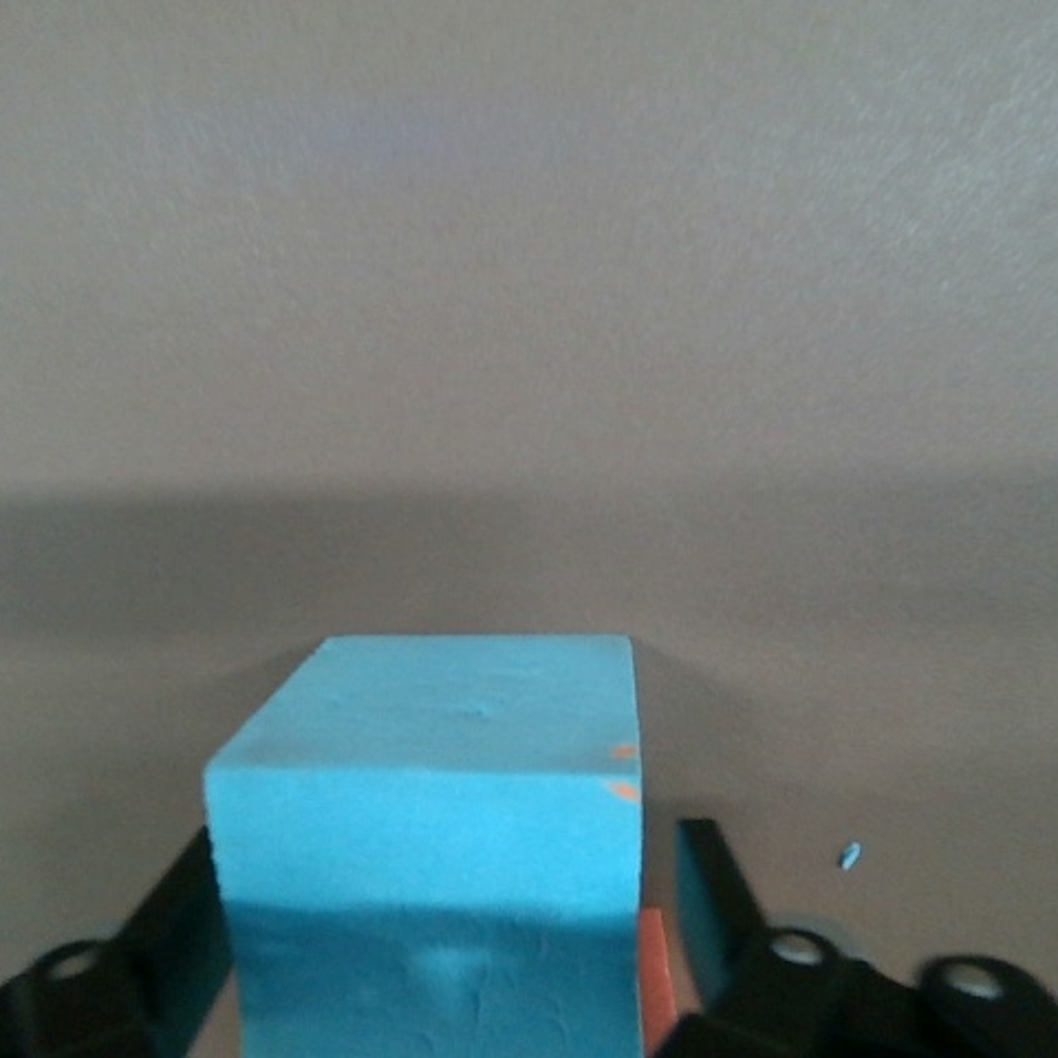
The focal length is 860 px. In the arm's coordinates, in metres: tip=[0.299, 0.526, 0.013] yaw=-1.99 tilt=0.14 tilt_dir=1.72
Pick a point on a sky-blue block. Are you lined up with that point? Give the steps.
Sky-blue block: at (435, 860)
Going straight down, the gripper lands at: (462, 843)
Error right in the picture ≈ 0.004 m
Error up in the picture ≈ 0.021 m
Picture right, in the arm's axes = (cos(yaw), sin(yaw)) = (cos(-1.99), sin(-1.99)) = (-0.407, -0.913)
Picture up, in the arm's axes = (-sin(yaw), cos(yaw)) = (0.913, -0.407)
Move = error right · picture right + error up · picture up = 0.004 · (-0.407, -0.913) + 0.021 · (0.913, -0.407) = (0.018, -0.012) m
New position = tip + move = (0.299, 0.526) + (0.018, -0.012) = (0.317, 0.514) m
Distance to move = √(0.018² + (-0.012)²) = 0.022 m
Lined up (within 0.02 m)? 0.022 ≥ 0.02, so no
